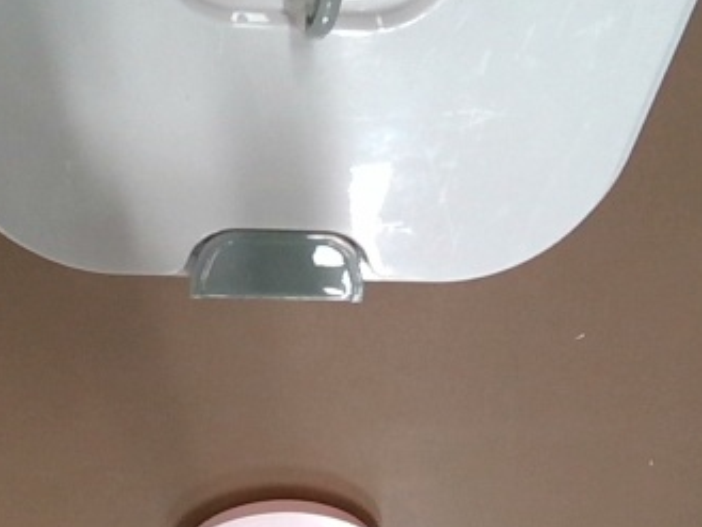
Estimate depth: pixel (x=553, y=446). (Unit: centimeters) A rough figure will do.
64 centimeters
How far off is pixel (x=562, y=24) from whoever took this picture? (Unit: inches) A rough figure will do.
10 inches
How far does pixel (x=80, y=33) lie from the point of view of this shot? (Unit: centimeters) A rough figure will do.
24 centimeters
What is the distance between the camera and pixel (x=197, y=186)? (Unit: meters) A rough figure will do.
0.28 meters
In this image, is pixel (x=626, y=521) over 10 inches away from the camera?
Yes
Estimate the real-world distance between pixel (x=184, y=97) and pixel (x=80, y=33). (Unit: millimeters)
36 millimeters
